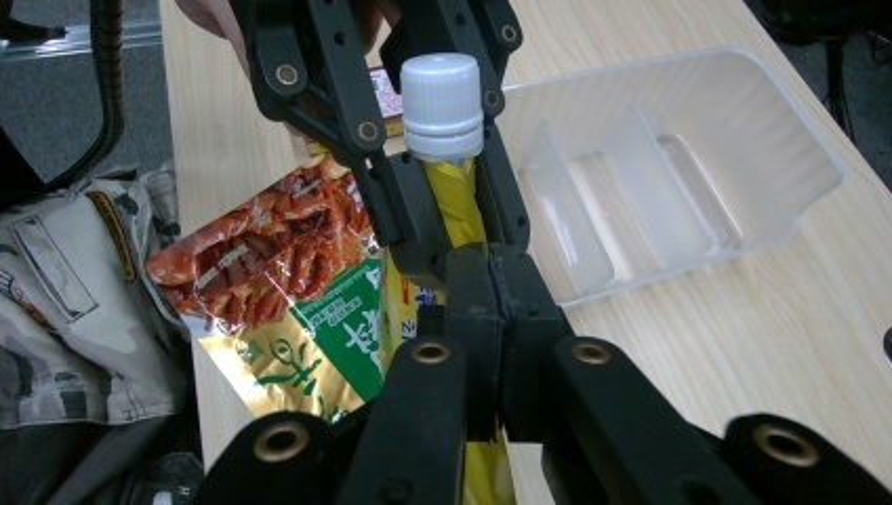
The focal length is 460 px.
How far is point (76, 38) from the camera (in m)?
1.164
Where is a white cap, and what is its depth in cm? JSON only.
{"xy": [438, 76], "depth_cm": 11.5}
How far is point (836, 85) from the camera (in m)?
1.339
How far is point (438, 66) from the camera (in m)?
0.115
